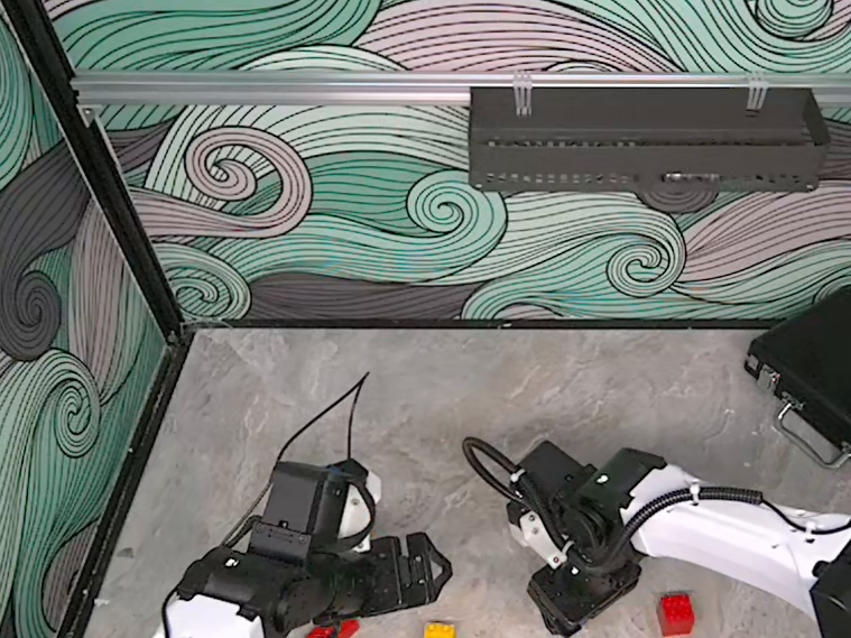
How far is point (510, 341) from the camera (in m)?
1.221
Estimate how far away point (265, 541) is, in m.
0.643
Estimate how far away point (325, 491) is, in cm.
66.2
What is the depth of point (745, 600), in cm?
95.1
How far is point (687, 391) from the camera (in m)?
1.160
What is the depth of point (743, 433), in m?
1.112
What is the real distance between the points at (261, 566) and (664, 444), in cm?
64.8
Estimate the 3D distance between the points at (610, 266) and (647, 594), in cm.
49.9
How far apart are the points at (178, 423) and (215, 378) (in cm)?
8.8
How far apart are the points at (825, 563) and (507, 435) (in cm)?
62.7
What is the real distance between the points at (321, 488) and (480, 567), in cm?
36.7
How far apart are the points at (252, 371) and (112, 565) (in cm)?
32.9
